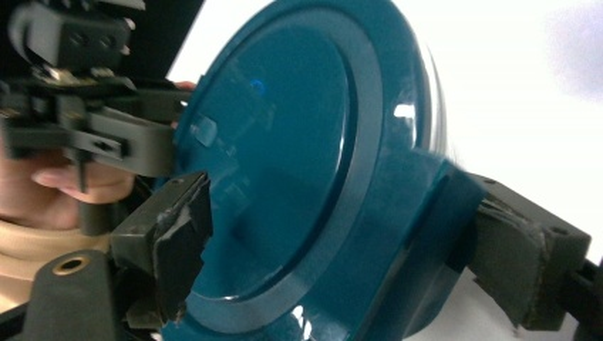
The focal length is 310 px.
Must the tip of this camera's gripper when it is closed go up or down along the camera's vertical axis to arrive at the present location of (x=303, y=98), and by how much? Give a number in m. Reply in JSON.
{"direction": "up", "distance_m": 0.031}

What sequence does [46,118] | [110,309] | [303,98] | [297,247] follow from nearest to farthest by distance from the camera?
1. [110,309]
2. [297,247]
3. [303,98]
4. [46,118]

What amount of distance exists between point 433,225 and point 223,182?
0.249ft

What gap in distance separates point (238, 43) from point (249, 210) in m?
0.08

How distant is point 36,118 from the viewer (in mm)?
159

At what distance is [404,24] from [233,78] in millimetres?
79

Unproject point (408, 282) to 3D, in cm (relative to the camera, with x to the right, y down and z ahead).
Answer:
(2.3, 2.4, 6.6)

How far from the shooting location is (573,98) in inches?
4.34

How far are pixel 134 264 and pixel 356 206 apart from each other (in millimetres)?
49

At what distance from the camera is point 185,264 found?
78mm

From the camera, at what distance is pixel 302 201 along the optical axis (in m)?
0.08

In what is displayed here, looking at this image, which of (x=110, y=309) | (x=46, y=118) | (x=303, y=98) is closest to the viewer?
(x=110, y=309)

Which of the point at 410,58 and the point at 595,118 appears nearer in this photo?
the point at 410,58

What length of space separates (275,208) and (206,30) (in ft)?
1.16

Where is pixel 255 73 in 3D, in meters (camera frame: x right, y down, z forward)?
(-0.018, -0.039, 0.123)

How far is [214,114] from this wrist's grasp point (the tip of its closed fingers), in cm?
6.7

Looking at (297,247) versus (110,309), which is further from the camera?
(297,247)

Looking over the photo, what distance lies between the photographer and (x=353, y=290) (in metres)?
0.07

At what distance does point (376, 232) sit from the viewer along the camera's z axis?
6.3 centimetres

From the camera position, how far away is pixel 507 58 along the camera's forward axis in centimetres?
13.0

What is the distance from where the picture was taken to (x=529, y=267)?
0.196 ft

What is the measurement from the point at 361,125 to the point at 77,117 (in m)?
0.14

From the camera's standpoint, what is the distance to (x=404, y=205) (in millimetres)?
61

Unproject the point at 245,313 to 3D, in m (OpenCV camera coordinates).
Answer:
(-0.016, 0.041, 0.088)

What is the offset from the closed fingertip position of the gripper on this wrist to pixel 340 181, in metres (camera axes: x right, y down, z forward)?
(0.001, -0.006, -0.038)

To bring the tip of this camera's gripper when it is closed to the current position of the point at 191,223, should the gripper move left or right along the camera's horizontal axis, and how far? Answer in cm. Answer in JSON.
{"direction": "left", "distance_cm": 3.7}

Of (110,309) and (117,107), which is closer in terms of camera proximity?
(110,309)
